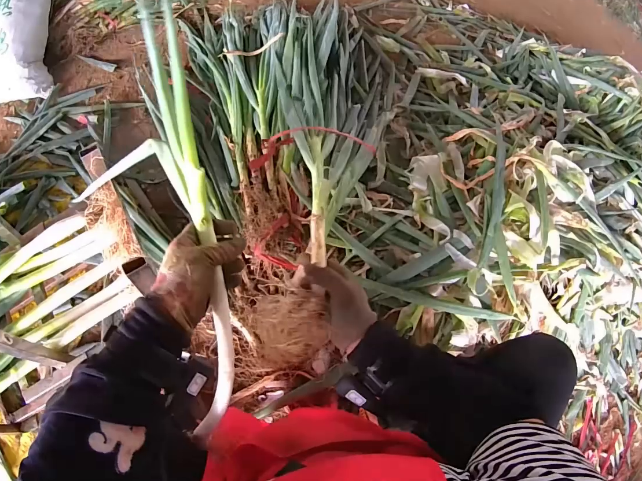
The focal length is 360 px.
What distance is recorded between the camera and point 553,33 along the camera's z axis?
78.54 inches

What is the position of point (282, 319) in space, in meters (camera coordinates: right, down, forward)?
(-0.049, 0.100, 0.441)

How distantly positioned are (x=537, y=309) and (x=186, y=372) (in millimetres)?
843

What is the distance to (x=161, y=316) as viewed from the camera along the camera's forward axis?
0.30 metres

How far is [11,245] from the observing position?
55.4 cm

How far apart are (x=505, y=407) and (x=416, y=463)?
20.7 cm

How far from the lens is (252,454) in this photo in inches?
15.21

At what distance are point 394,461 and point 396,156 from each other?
88.0cm

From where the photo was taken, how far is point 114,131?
3.069 ft

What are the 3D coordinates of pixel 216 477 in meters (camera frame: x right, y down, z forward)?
(-0.124, 0.284, 0.341)

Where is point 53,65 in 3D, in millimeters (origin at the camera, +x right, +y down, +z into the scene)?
(-1138, -720, 1042)

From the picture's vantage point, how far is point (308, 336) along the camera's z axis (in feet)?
1.45

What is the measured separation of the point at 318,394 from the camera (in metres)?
0.74

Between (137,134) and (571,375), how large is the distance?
1182 millimetres

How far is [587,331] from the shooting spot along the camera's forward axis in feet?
2.66

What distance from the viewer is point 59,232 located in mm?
584

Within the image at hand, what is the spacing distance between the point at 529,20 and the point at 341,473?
9.351 feet

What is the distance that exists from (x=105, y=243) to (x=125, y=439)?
0.45 m
